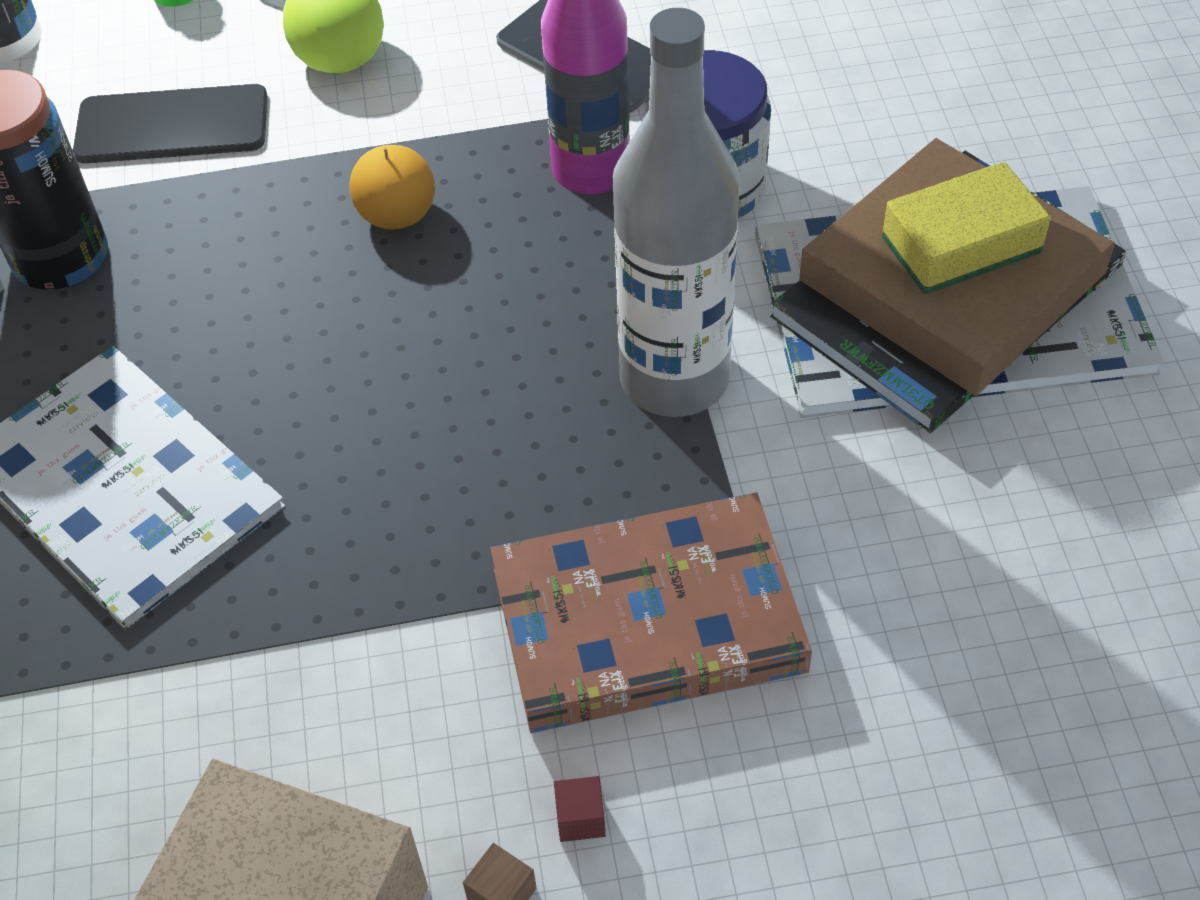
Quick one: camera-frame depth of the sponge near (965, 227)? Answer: From the lens, the sponge near (965, 227) is about 109.9 cm away.
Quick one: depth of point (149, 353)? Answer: From the lens, point (149, 353) is about 117.9 cm away.
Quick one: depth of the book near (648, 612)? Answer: From the lens, the book near (648, 612) is about 101.2 cm away.
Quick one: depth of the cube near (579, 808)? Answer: From the lens, the cube near (579, 808) is about 94.1 cm away.
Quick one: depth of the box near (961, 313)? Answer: From the lens, the box near (961, 313) is about 110.1 cm away.
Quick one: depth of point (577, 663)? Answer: From the lens, point (577, 663) is about 99.3 cm away.
